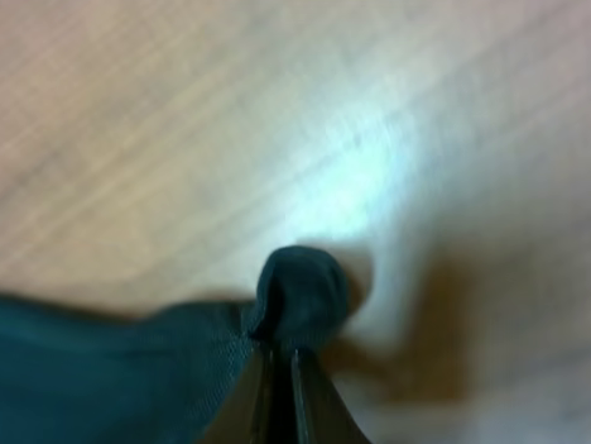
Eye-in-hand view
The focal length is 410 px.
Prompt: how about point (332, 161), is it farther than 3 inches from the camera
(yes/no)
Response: yes

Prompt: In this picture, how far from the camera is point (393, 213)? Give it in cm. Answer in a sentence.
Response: The range from the camera to point (393, 213) is 11.1 centimetres.

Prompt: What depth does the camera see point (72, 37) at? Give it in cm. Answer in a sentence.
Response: Point (72, 37) sits 13.7 centimetres from the camera.

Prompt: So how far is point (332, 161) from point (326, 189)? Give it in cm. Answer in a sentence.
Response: As the crow flies, point (332, 161) to point (326, 189) is 0.8 centimetres.

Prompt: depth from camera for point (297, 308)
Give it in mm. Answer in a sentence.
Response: Point (297, 308) has a depth from the camera of 114 millimetres.

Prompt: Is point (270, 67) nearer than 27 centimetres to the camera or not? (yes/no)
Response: yes

